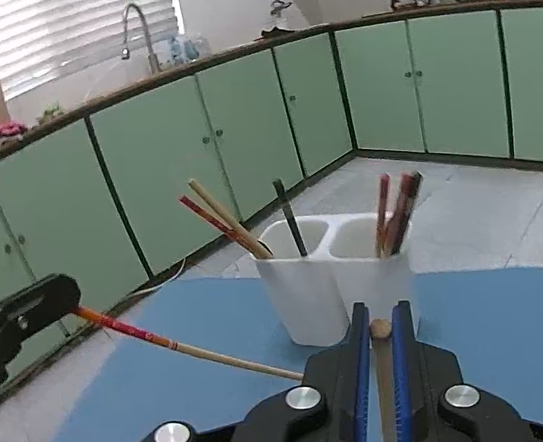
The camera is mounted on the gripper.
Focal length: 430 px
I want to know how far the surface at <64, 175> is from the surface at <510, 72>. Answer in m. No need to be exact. 1.8 m
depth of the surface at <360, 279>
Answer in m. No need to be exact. 0.4 m
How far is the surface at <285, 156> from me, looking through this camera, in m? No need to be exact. 2.1 m
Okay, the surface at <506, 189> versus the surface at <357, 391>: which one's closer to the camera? the surface at <357, 391>
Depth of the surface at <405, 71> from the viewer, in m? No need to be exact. 1.9 m
